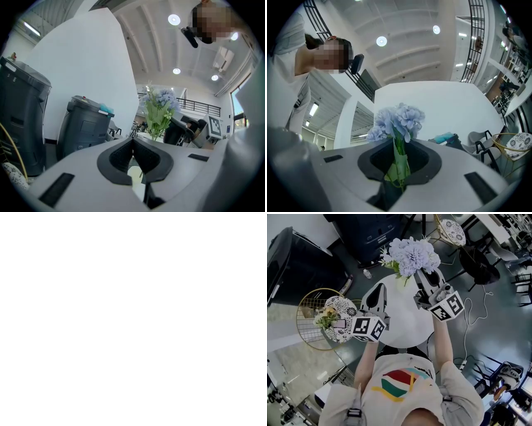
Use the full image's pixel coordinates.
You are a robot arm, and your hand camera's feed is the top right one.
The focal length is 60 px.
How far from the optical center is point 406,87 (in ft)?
7.478

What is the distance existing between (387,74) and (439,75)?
17.274 ft

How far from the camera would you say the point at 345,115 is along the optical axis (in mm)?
1044

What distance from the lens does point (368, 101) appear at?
6.643 feet

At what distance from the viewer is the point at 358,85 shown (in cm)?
201.0

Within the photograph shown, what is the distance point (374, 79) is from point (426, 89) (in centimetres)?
318.3

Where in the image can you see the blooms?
[397,120]

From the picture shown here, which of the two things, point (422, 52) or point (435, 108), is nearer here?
point (435, 108)

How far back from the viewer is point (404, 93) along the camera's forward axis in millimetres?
2124

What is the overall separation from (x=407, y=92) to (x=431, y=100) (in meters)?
0.826

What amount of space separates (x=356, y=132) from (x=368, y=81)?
3.868m

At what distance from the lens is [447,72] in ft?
14.530

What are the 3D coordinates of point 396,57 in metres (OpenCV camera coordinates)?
(-0.278, -3.578, 3.882)

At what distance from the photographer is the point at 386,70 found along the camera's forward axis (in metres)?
4.564

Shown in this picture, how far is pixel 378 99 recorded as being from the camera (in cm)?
237.1

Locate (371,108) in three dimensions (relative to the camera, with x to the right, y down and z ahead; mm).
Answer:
(-979, 83, 2027)

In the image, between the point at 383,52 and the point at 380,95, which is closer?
the point at 380,95

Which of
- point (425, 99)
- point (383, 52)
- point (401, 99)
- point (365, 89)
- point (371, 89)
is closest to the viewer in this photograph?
point (425, 99)
